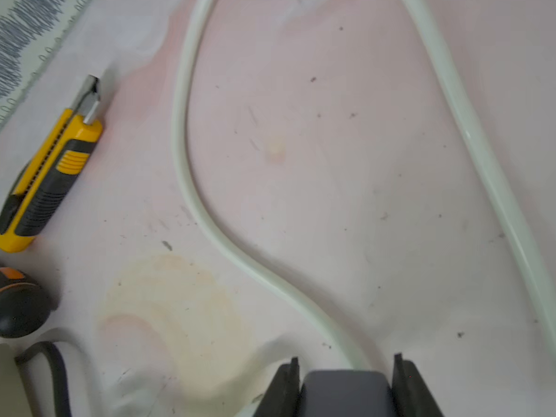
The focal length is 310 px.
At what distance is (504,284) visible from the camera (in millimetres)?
97

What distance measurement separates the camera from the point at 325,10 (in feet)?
0.47

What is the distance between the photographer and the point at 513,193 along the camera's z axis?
9.5 centimetres

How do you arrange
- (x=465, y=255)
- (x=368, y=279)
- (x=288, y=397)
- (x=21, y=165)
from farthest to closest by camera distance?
(x=21, y=165), (x=368, y=279), (x=465, y=255), (x=288, y=397)

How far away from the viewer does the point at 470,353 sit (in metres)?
0.10

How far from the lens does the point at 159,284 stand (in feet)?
0.68

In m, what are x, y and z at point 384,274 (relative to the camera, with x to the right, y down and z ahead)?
(0.044, 0.025, 0.124)

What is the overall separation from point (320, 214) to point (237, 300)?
6.3 centimetres

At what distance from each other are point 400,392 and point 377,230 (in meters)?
0.06

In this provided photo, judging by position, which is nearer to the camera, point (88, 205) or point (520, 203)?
point (520, 203)

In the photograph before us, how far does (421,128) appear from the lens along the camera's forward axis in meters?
0.12

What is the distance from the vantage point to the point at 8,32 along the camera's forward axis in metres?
0.31

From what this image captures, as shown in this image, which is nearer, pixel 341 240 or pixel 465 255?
pixel 465 255

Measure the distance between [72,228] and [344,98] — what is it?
227mm

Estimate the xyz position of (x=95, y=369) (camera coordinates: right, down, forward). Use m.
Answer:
(-0.117, 0.100, 0.241)

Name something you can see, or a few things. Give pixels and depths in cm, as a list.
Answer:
- plug (346, 412): 7.8 cm

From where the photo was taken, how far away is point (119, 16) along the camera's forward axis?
9.58 inches

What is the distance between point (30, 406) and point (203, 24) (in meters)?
0.30
